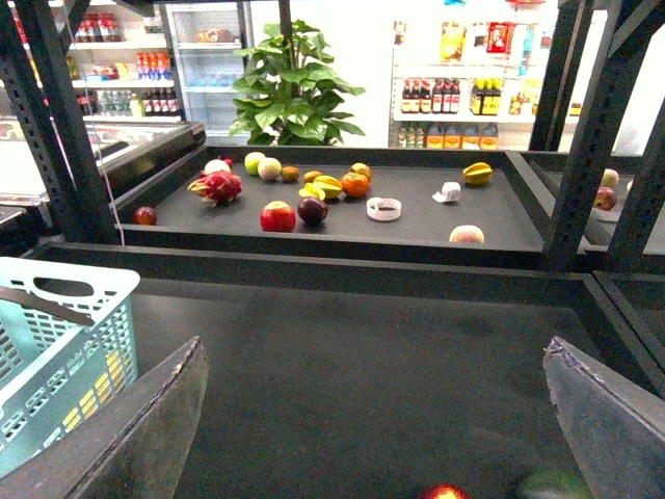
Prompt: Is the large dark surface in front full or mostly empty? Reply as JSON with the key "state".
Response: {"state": "mostly empty"}

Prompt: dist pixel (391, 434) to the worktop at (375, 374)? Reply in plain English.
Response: Somewhere around 10.9cm.

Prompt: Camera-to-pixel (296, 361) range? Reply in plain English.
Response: 70.1cm or so.

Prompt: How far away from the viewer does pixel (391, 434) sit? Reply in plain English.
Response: 58.1cm.

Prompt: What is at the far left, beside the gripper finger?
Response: It is a pale basket with holes in its sides and a dark handle.

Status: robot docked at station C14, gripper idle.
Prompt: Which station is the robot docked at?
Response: The robot is docked at station C14.

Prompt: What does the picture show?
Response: It shows a mostly empty dark display stand with scattered fruit in a shop-like room, seen between two gripper fingers.

